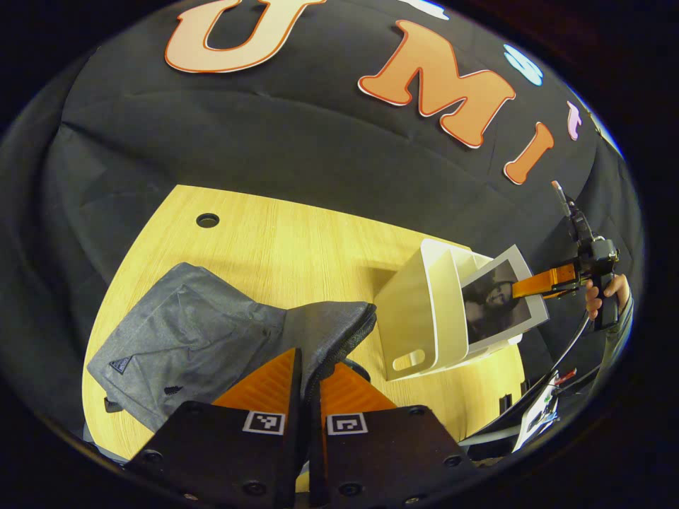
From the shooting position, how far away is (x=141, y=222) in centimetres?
57.5

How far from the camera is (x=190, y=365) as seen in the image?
0.246 meters

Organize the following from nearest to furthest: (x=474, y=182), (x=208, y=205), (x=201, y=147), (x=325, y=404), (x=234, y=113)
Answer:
(x=325, y=404) → (x=234, y=113) → (x=201, y=147) → (x=208, y=205) → (x=474, y=182)

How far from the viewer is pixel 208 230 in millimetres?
473

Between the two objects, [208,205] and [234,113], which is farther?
[208,205]

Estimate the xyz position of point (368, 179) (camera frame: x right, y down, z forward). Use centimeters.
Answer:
(8.5, -23.4, 59.8)

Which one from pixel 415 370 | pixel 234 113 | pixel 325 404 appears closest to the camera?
pixel 325 404

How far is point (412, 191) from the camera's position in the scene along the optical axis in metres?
0.643

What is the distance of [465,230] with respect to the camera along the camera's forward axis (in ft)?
2.713

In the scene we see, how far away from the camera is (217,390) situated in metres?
0.239

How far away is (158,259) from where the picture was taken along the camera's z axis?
364mm

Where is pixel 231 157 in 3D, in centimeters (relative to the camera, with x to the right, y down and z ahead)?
(-26.3, -28.6, 47.9)

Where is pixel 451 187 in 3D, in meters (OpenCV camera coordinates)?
(0.363, -0.238, 0.632)

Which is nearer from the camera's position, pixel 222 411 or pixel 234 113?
pixel 222 411

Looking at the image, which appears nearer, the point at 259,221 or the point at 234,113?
the point at 234,113

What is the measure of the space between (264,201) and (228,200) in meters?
0.106

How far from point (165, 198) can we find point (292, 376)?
2.152 feet

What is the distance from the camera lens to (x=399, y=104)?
0.395 metres

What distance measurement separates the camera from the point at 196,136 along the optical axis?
1.307 feet

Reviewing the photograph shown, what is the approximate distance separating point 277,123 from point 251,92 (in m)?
0.108

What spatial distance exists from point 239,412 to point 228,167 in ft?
2.000

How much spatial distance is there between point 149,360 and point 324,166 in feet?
1.985

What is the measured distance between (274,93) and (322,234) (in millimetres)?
424
